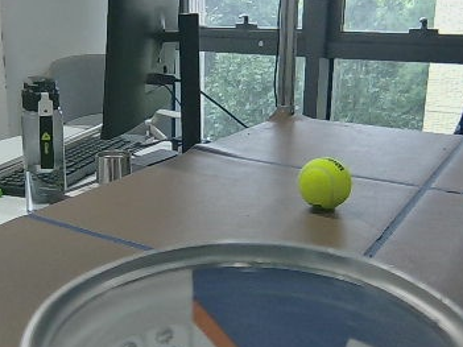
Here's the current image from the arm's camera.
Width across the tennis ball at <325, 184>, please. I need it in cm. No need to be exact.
About 7cm across.
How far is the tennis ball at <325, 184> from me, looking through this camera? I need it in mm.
Maybe 765mm.
